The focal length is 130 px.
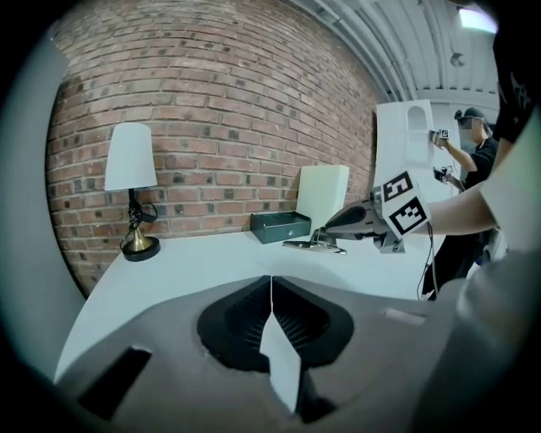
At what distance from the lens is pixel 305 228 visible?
1.841ft

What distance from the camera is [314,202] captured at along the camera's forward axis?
56.1 cm

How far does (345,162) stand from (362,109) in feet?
2.126

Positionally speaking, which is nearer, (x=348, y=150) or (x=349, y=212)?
(x=349, y=212)

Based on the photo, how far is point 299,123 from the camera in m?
0.567

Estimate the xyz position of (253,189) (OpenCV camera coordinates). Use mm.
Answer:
(-78, -112, 548)

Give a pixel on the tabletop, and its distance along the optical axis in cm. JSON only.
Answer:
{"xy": [194, 262], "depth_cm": 32.7}

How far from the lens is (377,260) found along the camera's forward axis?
39.1 centimetres

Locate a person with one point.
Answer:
(473, 148)

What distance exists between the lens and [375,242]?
8.61 inches

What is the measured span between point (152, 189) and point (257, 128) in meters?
0.473

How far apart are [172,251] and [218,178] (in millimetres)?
311

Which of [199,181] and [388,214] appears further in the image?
[199,181]

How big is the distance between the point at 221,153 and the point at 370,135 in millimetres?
1431

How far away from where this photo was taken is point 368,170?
1.078 m

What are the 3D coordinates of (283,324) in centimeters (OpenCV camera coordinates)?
(1.0, 9.1, 8.6)

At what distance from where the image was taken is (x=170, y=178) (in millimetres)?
377

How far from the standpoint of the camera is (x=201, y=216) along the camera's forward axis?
0.470 m

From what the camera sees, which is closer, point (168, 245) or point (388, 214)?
point (388, 214)
